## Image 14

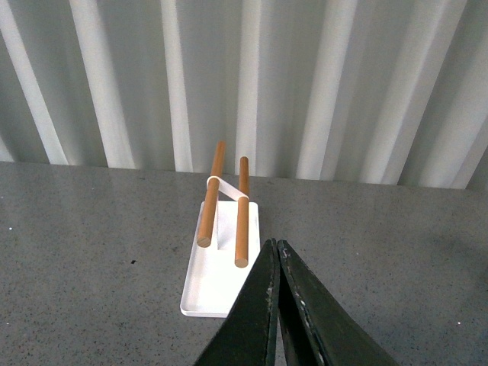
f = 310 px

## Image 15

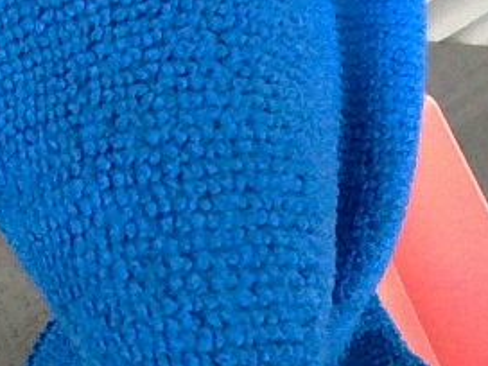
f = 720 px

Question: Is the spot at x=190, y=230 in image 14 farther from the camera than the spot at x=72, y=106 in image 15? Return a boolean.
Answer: true

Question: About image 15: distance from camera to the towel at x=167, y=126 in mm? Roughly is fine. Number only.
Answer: 75

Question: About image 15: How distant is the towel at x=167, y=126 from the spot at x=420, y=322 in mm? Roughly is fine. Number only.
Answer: 600

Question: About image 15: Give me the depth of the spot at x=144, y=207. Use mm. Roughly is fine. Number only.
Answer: 72

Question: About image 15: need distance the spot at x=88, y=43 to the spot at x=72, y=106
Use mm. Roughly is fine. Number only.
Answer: 8

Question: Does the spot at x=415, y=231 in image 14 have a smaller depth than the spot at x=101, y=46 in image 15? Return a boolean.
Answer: false

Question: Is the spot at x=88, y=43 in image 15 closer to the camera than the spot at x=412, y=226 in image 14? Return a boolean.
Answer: true

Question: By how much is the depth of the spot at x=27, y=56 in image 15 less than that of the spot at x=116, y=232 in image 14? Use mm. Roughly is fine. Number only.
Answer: 437

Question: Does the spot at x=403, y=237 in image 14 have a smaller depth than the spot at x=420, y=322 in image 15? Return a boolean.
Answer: true

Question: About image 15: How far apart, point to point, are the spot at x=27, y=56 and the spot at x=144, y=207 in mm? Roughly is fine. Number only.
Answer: 23

